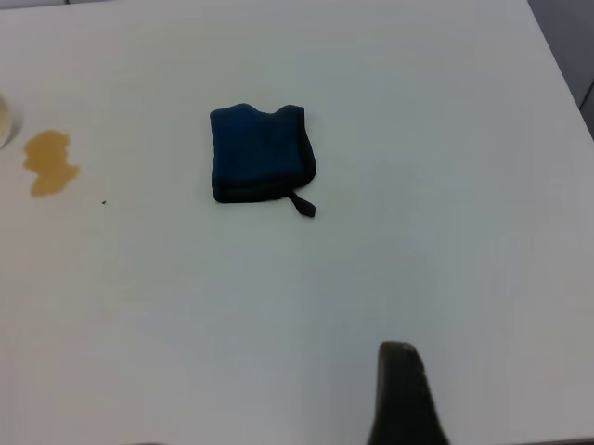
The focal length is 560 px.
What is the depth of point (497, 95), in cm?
65.3
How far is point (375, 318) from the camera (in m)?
0.507
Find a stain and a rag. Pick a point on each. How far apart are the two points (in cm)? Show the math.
Stain: at (51, 163), depth ≈ 62.0 cm
Rag: at (259, 154), depth ≈ 59.7 cm
Offset across the image ≈ 22.7 cm
Depth offset = 62.0 - 59.7 = 2.3 cm
Distance = sqrt(offset across the image^2 + depth offset^2) = sqrt(22.7^2 + 2.3^2) = 22.8 cm
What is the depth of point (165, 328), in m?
0.509
